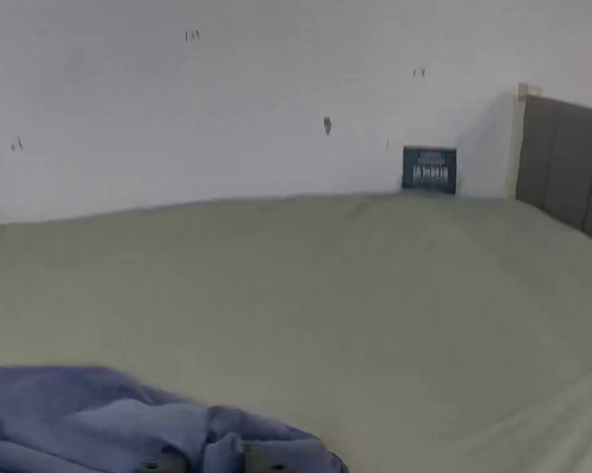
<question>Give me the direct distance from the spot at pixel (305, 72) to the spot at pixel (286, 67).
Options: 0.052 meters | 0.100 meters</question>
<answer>0.052 meters</answer>
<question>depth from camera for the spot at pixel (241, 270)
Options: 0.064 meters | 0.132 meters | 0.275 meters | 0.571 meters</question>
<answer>0.571 meters</answer>
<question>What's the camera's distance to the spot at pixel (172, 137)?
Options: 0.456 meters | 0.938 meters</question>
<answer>0.938 meters</answer>
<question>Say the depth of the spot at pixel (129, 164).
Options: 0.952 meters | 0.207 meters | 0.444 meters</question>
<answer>0.952 meters</answer>
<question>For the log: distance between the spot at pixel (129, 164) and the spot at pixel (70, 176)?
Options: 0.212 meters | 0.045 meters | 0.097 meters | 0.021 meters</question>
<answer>0.212 meters</answer>
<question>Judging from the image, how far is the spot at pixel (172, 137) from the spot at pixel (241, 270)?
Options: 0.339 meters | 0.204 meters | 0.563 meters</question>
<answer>0.563 meters</answer>
